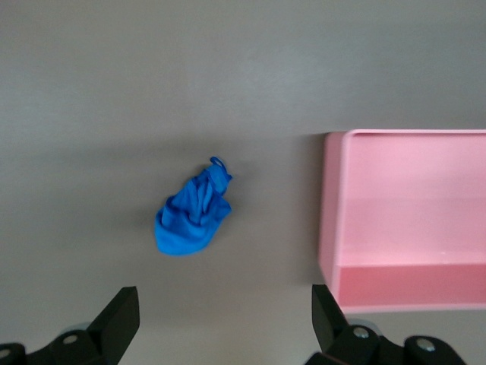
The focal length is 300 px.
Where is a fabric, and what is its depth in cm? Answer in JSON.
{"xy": [191, 216], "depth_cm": 41.7}
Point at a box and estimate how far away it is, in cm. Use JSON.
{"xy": [402, 239], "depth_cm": 46.5}
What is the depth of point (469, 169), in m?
0.440
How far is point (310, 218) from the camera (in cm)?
45.1
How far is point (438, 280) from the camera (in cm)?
44.9
